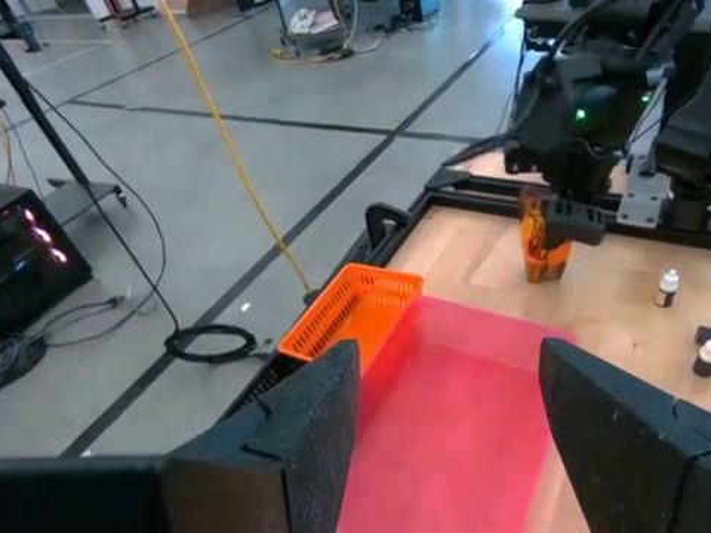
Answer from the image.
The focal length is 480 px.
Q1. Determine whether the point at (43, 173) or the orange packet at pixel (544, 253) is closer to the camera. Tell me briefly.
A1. The orange packet at pixel (544, 253) is closer.

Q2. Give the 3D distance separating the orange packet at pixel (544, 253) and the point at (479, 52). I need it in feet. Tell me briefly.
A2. Somewhere around 11.8 feet.

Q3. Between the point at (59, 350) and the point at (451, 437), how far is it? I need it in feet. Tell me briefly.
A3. Just about 6.6 feet.

